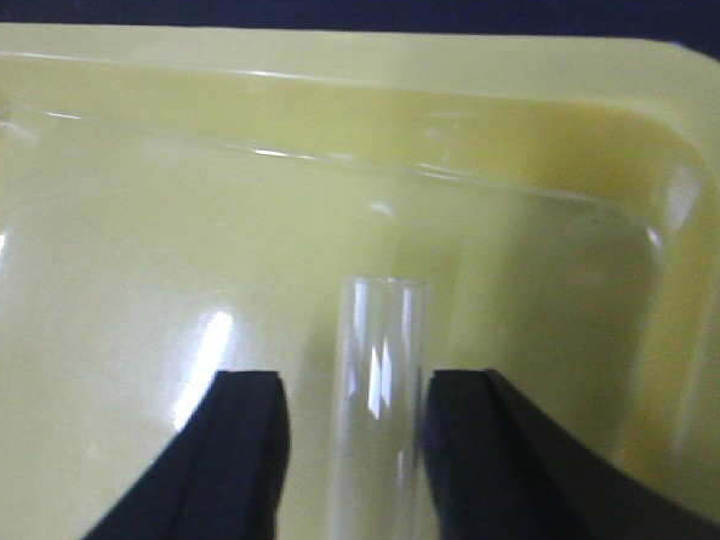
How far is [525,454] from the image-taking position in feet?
0.268

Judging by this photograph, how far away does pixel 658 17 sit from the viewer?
0.146m

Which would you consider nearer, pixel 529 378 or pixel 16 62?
pixel 529 378

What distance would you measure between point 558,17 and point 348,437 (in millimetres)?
121

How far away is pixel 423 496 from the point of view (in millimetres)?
142

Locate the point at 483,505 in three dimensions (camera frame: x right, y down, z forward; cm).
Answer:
(1.5, 2.8, 7.3)

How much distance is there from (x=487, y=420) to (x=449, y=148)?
78 mm

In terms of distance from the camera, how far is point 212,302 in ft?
0.634

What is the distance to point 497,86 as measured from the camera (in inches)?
4.98

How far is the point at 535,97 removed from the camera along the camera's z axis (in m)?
0.122

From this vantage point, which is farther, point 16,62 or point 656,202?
point 16,62

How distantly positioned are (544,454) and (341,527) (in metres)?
0.089

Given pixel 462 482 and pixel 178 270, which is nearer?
pixel 462 482

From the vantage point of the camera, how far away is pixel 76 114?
25.3cm

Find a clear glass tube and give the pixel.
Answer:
[383,346]

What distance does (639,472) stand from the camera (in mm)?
116

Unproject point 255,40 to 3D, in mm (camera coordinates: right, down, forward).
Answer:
(-29, -64, 166)

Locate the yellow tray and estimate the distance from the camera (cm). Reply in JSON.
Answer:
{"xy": [330, 55], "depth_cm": 15.2}
